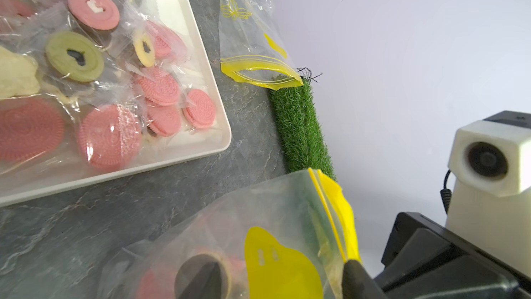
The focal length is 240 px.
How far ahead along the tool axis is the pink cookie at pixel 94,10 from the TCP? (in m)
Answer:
0.14
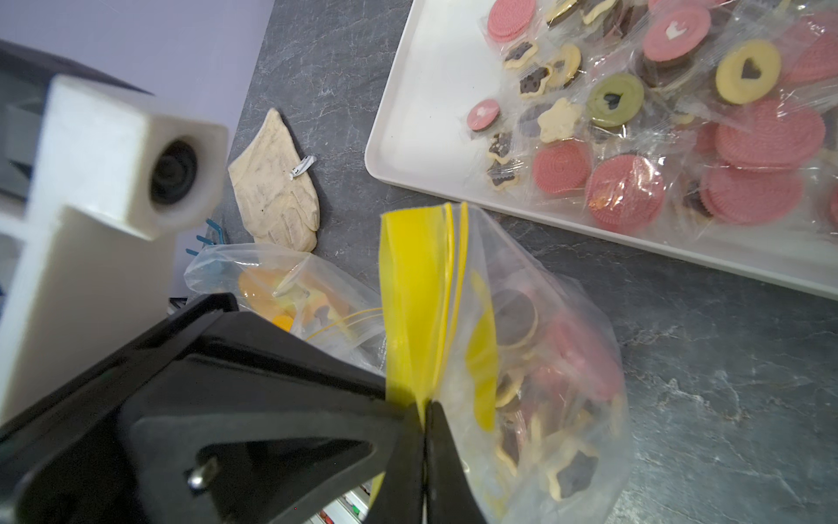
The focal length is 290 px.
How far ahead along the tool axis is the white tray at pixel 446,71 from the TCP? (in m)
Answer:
0.29
